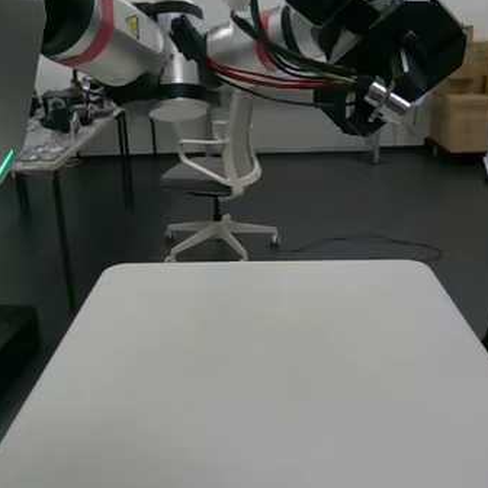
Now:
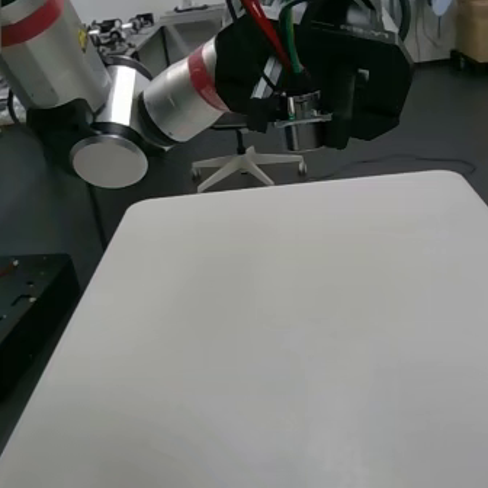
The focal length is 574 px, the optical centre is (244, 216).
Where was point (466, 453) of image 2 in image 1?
out of view
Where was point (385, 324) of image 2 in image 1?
[348, 411]
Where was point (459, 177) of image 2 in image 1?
[425, 268]
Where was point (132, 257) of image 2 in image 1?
[104, 322]
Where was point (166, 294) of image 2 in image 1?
[135, 362]
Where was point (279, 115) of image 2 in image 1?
moved
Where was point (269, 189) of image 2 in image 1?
[244, 264]
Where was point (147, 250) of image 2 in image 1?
[119, 316]
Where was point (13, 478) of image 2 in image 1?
out of view
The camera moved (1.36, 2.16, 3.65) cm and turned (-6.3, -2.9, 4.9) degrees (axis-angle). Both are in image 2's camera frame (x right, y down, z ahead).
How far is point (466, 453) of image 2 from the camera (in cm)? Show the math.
Same point in image 1: out of view, so can't triangulate
Depth ≈ 58.7 cm
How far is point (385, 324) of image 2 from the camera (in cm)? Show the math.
Same point in image 1: (348, 411)
Lens distortion: small
Without the rotation = (348, 411) rotated by (6.3, 2.9, -4.9) degrees = (388, 334)
Parallax in y = 334 - 324 = 10 px
Pixels from centre = 334 - 216 = 118 px
Depth = (focal length × move down - pixels from centre × move ahead) / parallax = (574 × 2.16 - 118 × 3.65) / 10 = (1239.84 - 430.7) / 10 = 809.14 / 10 = 80.9 cm
